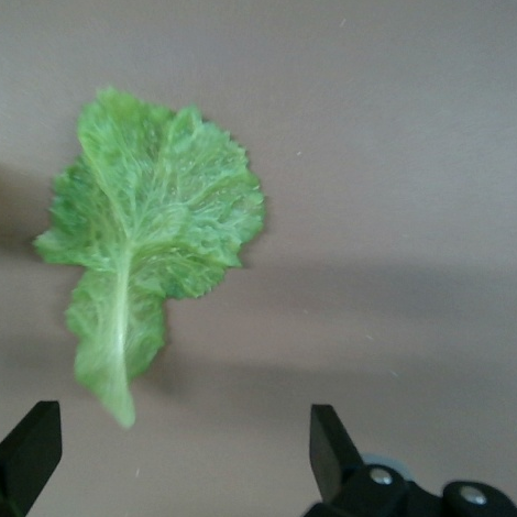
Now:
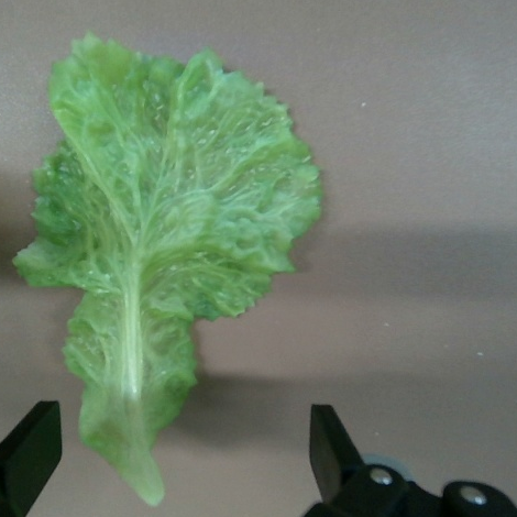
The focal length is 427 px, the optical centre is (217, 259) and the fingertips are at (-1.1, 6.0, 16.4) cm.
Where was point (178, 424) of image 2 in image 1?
[147, 377]
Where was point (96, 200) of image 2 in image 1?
[100, 203]
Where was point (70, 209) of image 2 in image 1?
[79, 208]
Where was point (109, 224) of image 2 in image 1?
[109, 222]
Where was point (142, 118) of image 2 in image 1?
[140, 146]
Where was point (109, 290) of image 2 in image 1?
[106, 270]
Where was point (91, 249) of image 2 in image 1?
[94, 238]
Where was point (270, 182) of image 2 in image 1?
[229, 201]
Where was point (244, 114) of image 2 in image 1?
[214, 152]
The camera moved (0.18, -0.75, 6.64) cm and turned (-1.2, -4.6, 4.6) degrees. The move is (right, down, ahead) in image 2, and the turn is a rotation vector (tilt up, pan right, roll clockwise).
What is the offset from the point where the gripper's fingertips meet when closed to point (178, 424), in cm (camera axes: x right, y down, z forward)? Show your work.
Match in image 1: (147, 377)
Lens distortion: small
Corrected for the turn = (147, 377) rotated by (1.2, 4.6, -4.6) degrees = (191, 370)
Disparity in y = 370 - 424 = -54 px
Pixels from centre = 370 - 259 = 111 px
Depth = (focal length * move down - pixels from centre * move ahead) / disparity = (427 * (-0.75) - 111 * 6.64) / (-54) = (-320.25 - 737.04) / (-54) = -1057.29 / (-54) = 19.6 cm
Right of the camera = (x - centre x) * depth / focal length = (178 - 217) * 19.6 / 427 = -1.8 cm
Down from the camera = (y - centre y) * depth / focal length = (424 - 259) * 19.6 / 427 = 7.6 cm
From the fingertips = (right, down, depth) - fingertips = (-1.8, 7.6, 19.6) - (-1.1, 6.0, 16.4) = (-0.7, 1.6, 3.2) cm
If I closed now, would that point be between the fingertips? no
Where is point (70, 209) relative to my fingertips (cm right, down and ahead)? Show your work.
Match in image 1: (79, 208)
Lens distortion: small
Corrected for the turn = (79, 208) rotated by (1.2, 4.6, -4.6) degrees = (112, 210)
Disparity in x = 112 - 70 = 42 px
Pixels from centre = 112 - 217 = -105 px
Depth = (focal length * move right - pixels from centre * move ahead) / disparity = (427 * 0.18 - (-105) * 6.64) / 42 = (76.86 - (-697.2)) / 42 = 774.06 / 42 = 18.4 cm
Right of the camera = (x - centre x) * depth / focal length = (70 - 217) * 18.4 / 427 = -6.3 cm
Down from the camera = (y - centre y) * depth / focal length = (209 - 259) * 18.4 / 427 = -2.2 cm
From the fingertips = (right, down, depth) - fingertips = (-6.3, -2.2, 18.4) - (-1.1, 6.0, 16.4) = (-5.2, -8.2, 2.0) cm
If I closed now, would that point be between the fingertips? no
